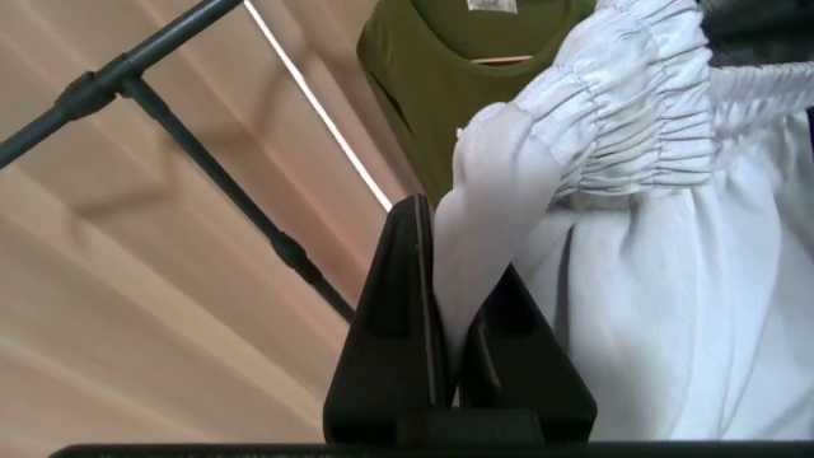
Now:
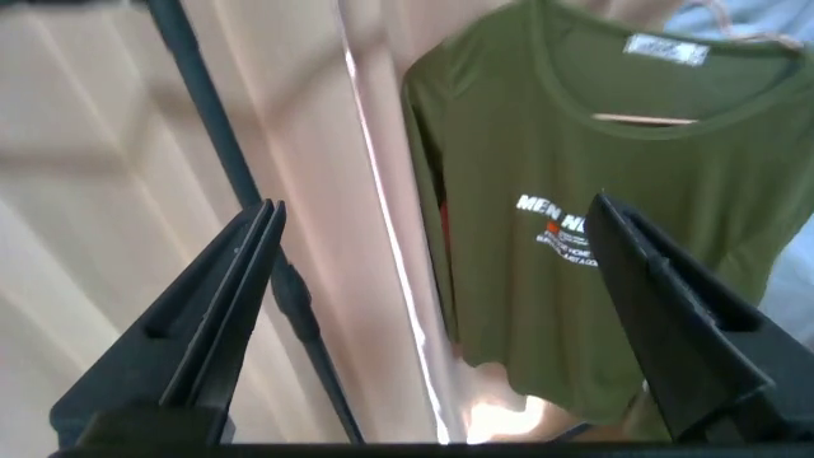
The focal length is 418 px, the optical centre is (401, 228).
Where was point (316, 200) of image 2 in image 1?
[312, 181]
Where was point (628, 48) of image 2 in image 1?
[471, 7]
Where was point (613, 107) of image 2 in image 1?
[482, 52]
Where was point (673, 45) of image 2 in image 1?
[496, 0]
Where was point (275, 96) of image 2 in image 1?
[253, 113]
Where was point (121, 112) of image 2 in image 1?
[155, 157]
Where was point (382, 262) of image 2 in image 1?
[379, 216]
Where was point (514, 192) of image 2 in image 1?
[450, 135]
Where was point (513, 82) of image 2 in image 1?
[412, 51]
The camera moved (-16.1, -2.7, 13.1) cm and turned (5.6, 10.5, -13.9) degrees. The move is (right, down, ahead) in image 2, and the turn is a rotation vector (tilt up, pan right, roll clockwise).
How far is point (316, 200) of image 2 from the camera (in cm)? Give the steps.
Match in image 1: (312, 181)
Lens distortion: small
Corrected for the turn = (312, 181) rotated by (-5.6, -10.5, 13.9) degrees = (240, 190)
Disparity in x = 240 − 316 = -76 px
Pixels from centre = 240 − 401 = -161 px
Depth = (focal length × move right − pixels from centre × move ahead) ÷ disparity = (418 × (-16.1) − (-161) × 13.1) ÷ (-76) = (-6729.8 − (-2109.1)) ÷ (-76) = -4620.7 ÷ (-76) = 60.8 cm
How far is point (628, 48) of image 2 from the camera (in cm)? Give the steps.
Match in image 1: (471, 7)
Lens distortion: small
Corrected for the turn = (471, 7) rotated by (-5.6, -10.5, 13.9) degrees = (436, 73)
Disparity in x = 436 − 628 = -192 px
Pixels from centre = 436 − 401 = 35 px
Depth = (focal length × move right − pixels from centre × move ahead) ÷ disparity = (418 × (-16.1) − 35 × 13.1) ÷ (-192) = (-6729.8 − 458.5) ÷ (-192) = -7188.3 ÷ (-192) = 37.4 cm
